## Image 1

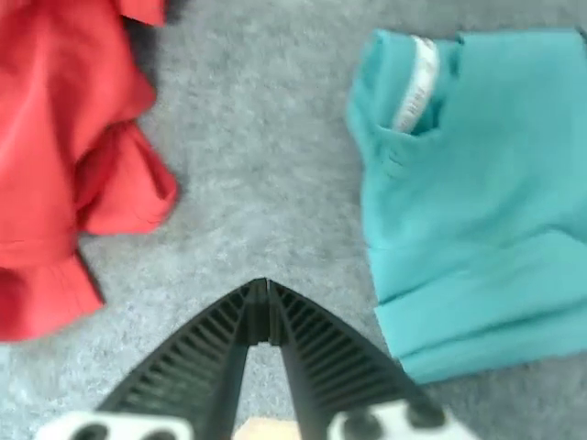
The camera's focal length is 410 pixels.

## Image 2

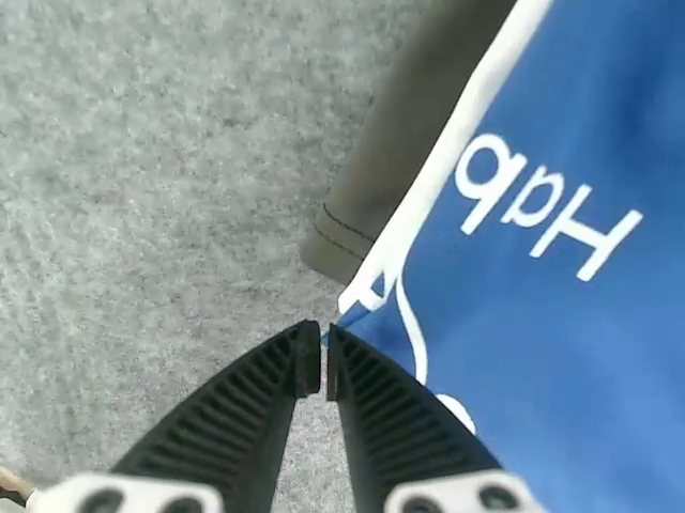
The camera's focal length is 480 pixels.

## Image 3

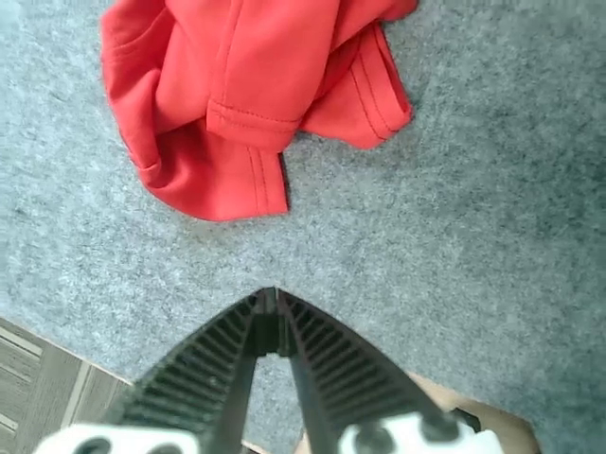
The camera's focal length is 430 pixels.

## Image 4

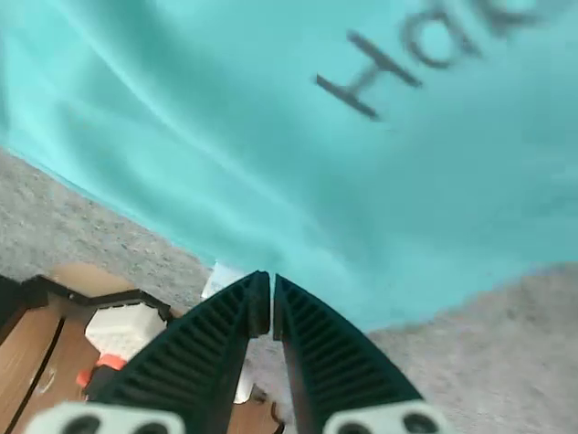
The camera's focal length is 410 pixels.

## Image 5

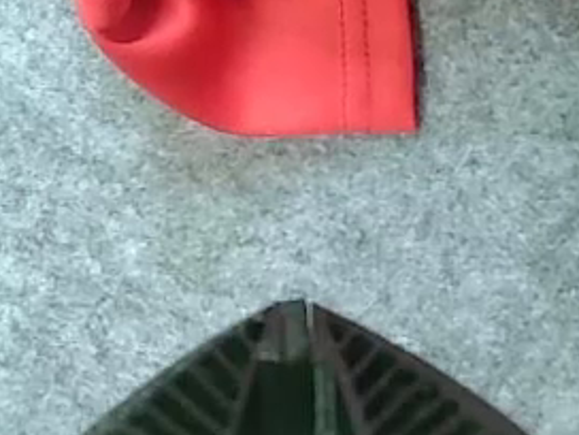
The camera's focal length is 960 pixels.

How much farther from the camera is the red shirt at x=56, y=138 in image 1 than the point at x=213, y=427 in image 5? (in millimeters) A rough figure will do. 90 mm
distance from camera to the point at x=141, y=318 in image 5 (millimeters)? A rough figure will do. 268 mm
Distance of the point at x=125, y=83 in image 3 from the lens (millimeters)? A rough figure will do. 212 mm
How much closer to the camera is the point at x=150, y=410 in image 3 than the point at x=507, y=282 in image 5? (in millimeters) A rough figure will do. 154 mm
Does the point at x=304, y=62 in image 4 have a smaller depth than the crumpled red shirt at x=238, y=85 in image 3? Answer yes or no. yes
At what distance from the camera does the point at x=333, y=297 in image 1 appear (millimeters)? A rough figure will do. 250 mm
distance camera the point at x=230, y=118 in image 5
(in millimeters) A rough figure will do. 236 mm
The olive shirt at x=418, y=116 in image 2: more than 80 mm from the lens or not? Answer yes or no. yes
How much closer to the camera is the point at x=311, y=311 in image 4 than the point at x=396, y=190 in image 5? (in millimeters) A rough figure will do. 130 mm
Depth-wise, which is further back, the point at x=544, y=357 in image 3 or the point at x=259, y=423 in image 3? the point at x=259, y=423 in image 3
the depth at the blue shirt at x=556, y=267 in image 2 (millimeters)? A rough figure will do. 129 mm
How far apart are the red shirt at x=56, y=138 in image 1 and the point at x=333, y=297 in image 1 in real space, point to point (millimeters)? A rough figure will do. 170 mm
